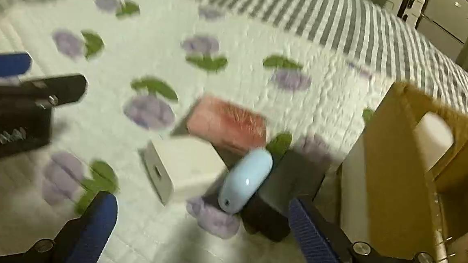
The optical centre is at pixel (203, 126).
Give the 3D coordinates of the white charger relative to the camera origin, in cm, with the axis convention x right, y down, z forward. -> (-1.5, 3.3, 17.7)
